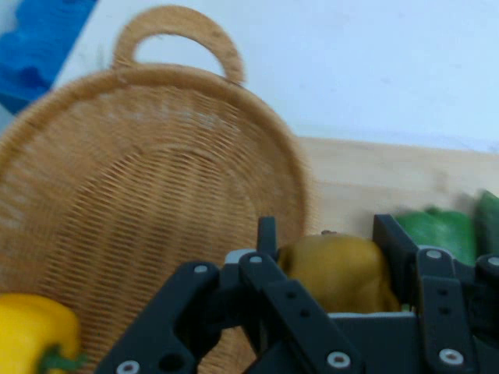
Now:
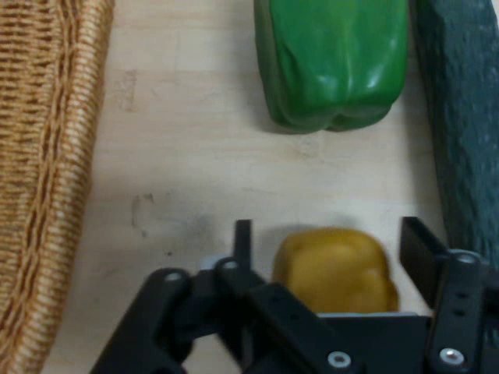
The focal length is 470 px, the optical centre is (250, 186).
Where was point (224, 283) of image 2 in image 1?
on the gripper
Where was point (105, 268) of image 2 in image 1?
out of view
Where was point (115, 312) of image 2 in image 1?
out of view
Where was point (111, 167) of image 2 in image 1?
hidden
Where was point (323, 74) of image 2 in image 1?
hidden
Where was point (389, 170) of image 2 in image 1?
hidden
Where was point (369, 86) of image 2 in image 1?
hidden
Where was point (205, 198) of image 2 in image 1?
hidden
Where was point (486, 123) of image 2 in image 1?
out of view
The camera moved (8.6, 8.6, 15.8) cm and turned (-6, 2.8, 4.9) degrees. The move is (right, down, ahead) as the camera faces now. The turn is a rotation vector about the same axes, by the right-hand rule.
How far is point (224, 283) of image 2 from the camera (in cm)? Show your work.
Match in image 1: it moves with the camera, so can't triangulate
Estimated depth ≈ 13.6 cm
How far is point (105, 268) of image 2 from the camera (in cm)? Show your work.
Match in image 1: out of view, so can't triangulate
Estimated depth ≈ 23.2 cm
